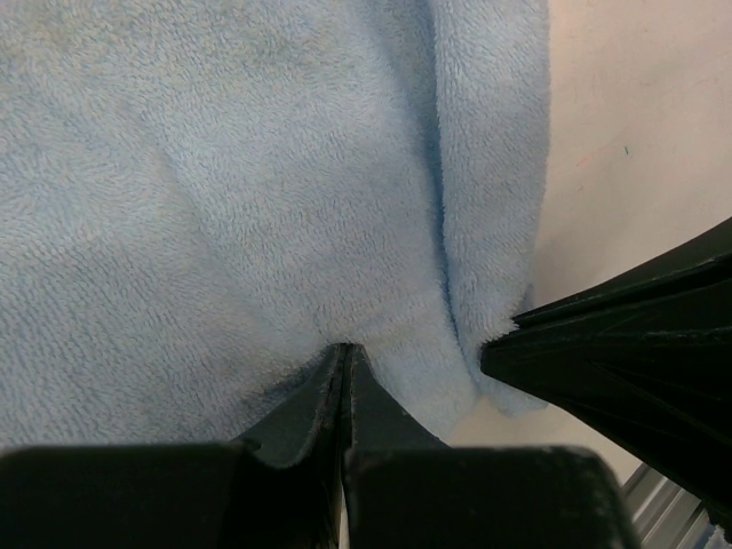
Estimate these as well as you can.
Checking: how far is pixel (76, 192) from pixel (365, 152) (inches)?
3.2 inches

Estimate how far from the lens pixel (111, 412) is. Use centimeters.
10.9 centimeters

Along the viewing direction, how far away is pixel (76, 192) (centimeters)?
10.6 centimeters

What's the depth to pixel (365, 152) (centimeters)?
14.3 centimeters

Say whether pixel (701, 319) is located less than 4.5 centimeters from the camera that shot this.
No

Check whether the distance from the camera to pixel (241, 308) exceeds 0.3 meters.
No

